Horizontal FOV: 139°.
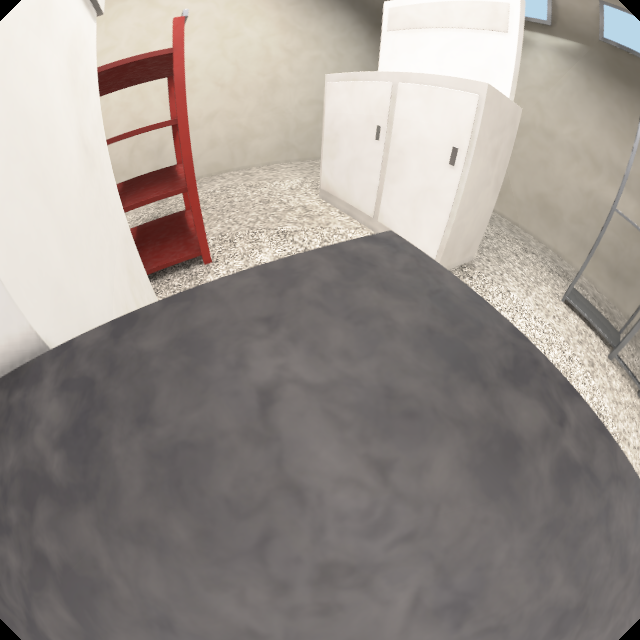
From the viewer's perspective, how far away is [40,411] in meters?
0.131

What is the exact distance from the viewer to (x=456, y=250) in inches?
66.62

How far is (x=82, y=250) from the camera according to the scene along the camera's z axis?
1.147 feet

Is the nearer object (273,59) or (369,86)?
(369,86)

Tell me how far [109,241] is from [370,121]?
1.932 meters

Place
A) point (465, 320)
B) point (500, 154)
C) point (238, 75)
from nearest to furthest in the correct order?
point (465, 320) → point (500, 154) → point (238, 75)

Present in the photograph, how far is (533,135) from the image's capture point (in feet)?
6.505

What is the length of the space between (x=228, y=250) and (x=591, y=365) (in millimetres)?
2932

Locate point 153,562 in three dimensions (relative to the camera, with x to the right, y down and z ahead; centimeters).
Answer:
(-9.8, 14.2, 8.5)

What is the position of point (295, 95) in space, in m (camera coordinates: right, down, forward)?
(-0.382, -3.502, 3.057)

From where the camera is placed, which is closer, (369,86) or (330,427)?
(330,427)

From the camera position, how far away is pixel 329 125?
1.988m

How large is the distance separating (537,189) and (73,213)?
416.6 cm

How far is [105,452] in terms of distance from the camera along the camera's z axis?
12.7 centimetres

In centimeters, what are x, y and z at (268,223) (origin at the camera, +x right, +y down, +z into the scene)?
(-44.9, -84.1, 216.7)

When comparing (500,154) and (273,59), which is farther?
(273,59)

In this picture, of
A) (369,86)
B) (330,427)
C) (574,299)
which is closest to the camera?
(330,427)

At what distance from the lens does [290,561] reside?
0.100 m

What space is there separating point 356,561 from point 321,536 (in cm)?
2.6

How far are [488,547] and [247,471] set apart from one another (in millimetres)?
164

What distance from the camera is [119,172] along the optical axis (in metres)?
2.503

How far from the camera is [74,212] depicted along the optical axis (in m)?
0.321

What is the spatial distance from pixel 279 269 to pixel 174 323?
0.397ft
